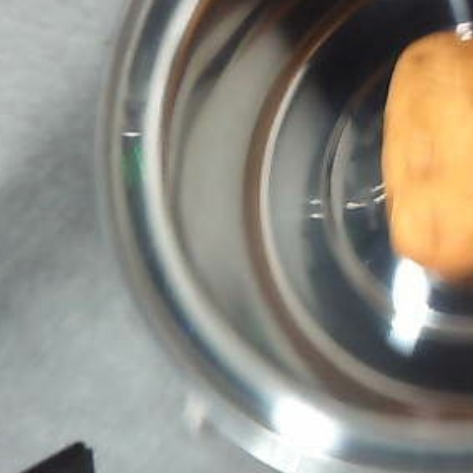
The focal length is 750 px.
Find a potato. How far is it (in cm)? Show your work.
Location: (453, 170)
Opposite edges: (442, 34), (461, 279)
Apparent span = sqrt((461 - 442)**2 + (279 - 34)**2) = 246 px
Actual span ~ 9.1 cm
Depth = focal length * actual span / apparent span = 750 * 9.1 / 246 = 27.7 cm
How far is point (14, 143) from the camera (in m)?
0.44
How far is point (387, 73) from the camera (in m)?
0.33
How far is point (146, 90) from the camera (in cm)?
27.4
